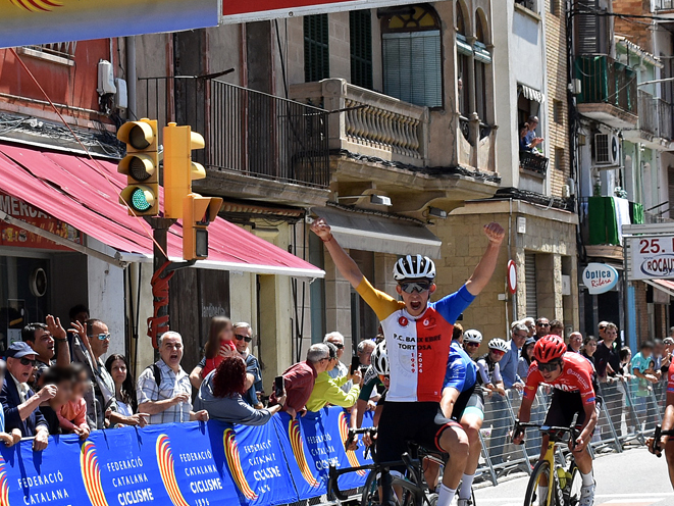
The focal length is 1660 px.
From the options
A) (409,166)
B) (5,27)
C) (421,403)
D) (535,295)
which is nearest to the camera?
(421,403)

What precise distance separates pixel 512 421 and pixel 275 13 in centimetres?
1068

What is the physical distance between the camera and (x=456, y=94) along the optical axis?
29.6m

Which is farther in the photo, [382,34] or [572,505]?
[382,34]

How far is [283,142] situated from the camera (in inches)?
971

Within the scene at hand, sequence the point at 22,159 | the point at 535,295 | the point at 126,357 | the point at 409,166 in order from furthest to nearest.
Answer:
the point at 535,295, the point at 409,166, the point at 126,357, the point at 22,159

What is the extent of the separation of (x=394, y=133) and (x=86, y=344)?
44.1ft

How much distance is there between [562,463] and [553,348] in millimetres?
909

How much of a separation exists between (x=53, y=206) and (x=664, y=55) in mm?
36975

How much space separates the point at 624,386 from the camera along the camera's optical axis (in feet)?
85.2

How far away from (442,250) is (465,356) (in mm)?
23884

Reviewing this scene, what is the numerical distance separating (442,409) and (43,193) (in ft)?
26.8

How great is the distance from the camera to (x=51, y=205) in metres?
16.2

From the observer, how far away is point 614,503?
16614mm

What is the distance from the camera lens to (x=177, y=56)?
23123mm

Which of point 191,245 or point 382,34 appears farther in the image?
point 382,34

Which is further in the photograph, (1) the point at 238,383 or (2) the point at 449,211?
(2) the point at 449,211

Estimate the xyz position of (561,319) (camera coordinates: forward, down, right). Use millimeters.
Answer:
(38548, 1555, 5222)

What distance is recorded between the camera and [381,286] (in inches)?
1198

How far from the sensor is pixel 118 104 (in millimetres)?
20978

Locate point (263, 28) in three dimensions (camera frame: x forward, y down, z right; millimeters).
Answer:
(25144, -3415, -1115)

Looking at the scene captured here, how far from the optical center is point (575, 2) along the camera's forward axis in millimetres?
40410

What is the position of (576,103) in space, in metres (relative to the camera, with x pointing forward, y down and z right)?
(39.78, -3.59, 5.75)
